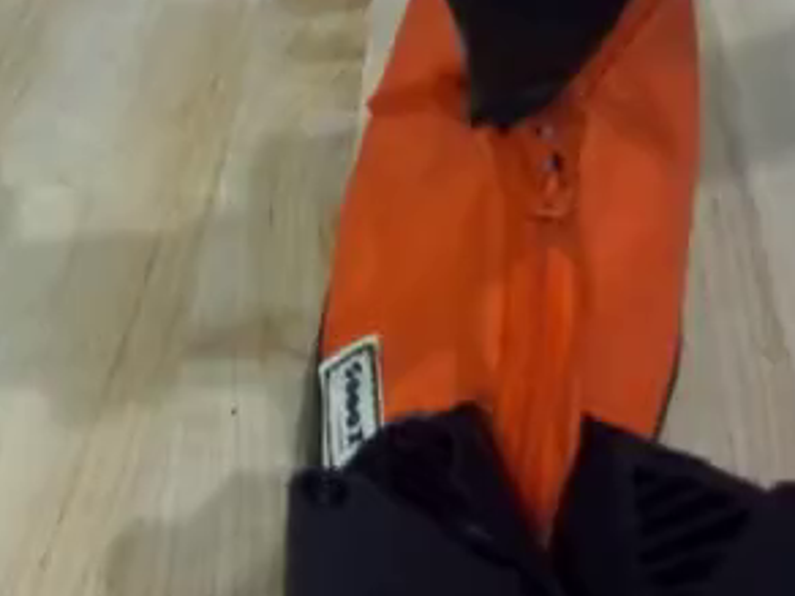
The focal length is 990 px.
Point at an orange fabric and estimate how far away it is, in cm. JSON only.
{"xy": [513, 227], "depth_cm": 20.1}
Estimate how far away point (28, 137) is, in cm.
36.9
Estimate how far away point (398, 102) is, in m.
0.227
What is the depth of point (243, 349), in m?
0.305
